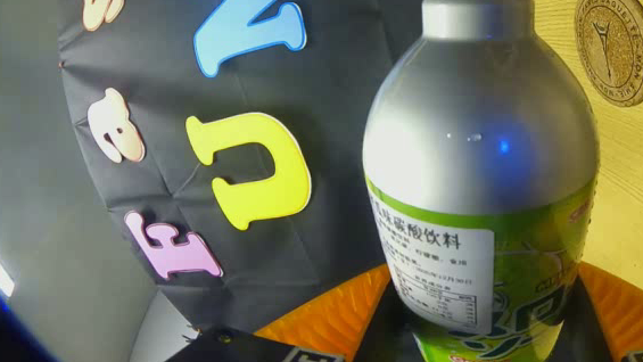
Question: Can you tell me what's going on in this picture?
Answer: A silver bottle with a green label stands close to the camera between orange gripper fingers, with colourful letters on a black backdrop and a round brown disc on a light wooden surface behind it.

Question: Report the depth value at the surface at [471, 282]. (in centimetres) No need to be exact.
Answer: Roughly 9 cm

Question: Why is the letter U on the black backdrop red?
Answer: It isn't red; it's yellow.

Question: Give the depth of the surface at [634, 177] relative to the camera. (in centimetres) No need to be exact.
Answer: Roughly 20 cm

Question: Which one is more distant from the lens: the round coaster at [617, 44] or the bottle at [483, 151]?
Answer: The round coaster

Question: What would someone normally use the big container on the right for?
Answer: It is normally used to hold a drink.

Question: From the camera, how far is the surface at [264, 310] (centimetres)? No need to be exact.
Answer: Roughly 108 cm

